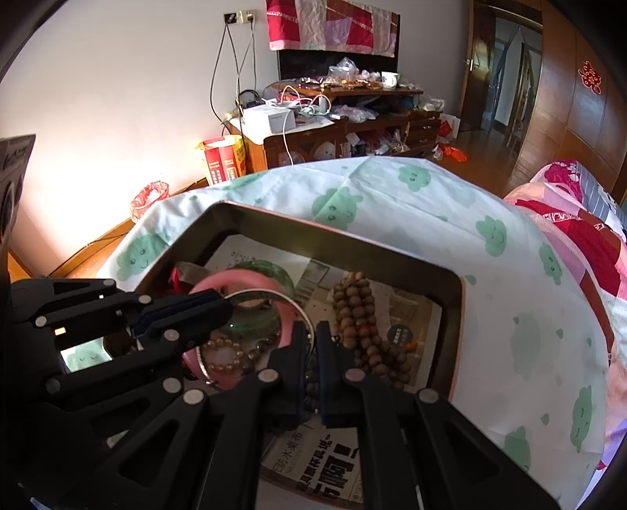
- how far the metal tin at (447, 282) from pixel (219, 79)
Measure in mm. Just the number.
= 1361
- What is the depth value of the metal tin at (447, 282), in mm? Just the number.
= 142
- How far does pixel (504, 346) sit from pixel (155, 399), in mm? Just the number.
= 231
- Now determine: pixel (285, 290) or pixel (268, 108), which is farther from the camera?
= pixel (268, 108)
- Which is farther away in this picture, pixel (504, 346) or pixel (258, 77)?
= pixel (258, 77)
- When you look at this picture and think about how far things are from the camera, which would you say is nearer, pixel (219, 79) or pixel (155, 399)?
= pixel (155, 399)
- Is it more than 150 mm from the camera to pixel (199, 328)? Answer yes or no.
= no
